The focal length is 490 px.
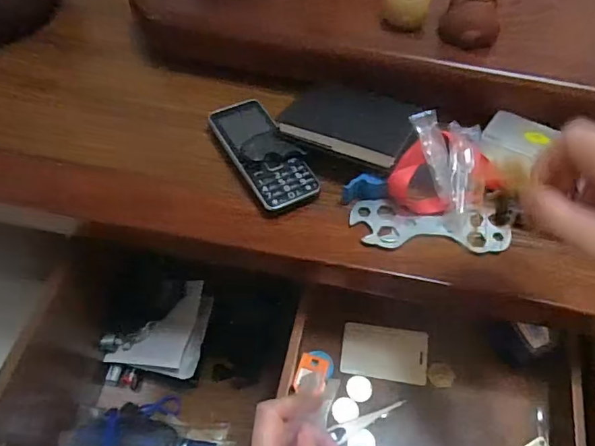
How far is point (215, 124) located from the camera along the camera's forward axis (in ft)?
1.45

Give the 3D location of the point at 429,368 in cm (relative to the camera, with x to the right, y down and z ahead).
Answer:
(13.2, 14.4, 47.2)

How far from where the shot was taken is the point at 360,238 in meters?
0.39

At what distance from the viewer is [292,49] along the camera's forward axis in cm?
50.1

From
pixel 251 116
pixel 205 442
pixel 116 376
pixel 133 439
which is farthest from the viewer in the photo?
pixel 116 376

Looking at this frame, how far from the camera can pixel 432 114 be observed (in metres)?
0.40

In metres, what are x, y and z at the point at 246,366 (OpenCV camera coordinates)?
(-0.065, 0.188, 0.633)

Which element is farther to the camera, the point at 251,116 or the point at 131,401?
the point at 131,401

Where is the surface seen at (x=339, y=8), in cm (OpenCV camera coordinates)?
(4.5, -22.0, 50.6)

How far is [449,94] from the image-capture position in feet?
1.54

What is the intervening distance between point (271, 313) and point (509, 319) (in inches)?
11.91

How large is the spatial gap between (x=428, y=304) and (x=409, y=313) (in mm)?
22

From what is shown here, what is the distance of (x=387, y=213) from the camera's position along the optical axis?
0.40 metres

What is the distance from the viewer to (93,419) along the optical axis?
566mm

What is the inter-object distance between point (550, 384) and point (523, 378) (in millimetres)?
24

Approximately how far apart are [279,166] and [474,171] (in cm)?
16.0

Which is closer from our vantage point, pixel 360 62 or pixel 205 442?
pixel 360 62

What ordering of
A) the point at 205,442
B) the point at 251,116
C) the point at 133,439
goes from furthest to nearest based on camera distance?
the point at 205,442, the point at 133,439, the point at 251,116

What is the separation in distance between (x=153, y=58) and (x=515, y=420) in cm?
50.1

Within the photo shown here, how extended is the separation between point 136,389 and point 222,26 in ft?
1.41

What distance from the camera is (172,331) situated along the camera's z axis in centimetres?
59.7

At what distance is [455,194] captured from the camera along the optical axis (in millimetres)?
387

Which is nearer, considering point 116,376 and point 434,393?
point 434,393
